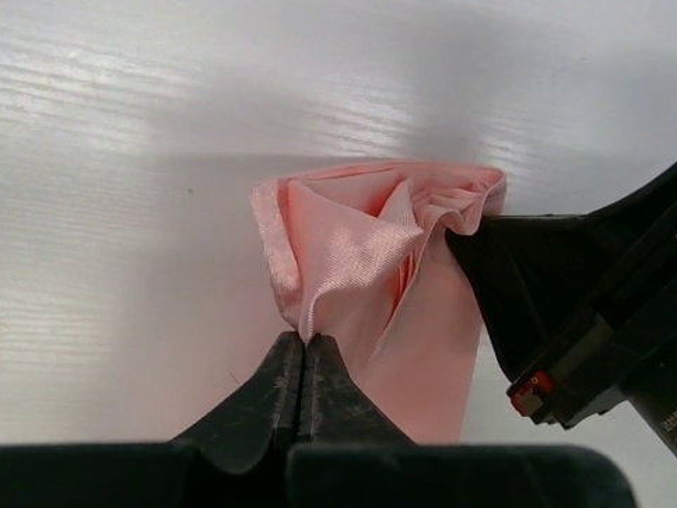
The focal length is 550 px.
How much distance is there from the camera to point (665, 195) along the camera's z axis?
156mm

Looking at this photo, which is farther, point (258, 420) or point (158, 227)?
point (158, 227)

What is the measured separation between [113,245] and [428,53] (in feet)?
0.508

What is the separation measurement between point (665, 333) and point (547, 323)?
5.0cm

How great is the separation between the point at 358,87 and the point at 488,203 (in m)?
0.078

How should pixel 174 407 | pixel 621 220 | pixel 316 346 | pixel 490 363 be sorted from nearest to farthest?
pixel 316 346 → pixel 621 220 → pixel 174 407 → pixel 490 363

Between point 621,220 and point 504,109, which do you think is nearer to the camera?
point 621,220

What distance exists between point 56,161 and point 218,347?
0.331 feet

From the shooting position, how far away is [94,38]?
20.7 centimetres

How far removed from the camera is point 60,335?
0.226 m

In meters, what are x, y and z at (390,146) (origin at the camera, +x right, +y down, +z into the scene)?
(0.023, -0.047, 0.242)

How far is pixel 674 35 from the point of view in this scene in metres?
0.264

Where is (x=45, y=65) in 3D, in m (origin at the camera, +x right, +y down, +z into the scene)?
(-0.109, -0.070, 0.205)

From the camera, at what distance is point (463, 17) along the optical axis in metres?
0.238

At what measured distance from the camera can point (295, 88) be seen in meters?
0.228

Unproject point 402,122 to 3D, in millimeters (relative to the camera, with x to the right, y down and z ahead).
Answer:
(27, -57, 242)

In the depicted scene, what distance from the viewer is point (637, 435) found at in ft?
1.030

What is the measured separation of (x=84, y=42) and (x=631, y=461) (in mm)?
354

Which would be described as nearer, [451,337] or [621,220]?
[621,220]

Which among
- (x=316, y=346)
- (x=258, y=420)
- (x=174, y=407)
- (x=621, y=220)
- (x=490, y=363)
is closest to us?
(x=258, y=420)

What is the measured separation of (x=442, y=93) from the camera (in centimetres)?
24.3

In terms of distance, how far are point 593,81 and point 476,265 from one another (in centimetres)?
11.0

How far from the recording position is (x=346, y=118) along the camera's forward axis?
235 millimetres
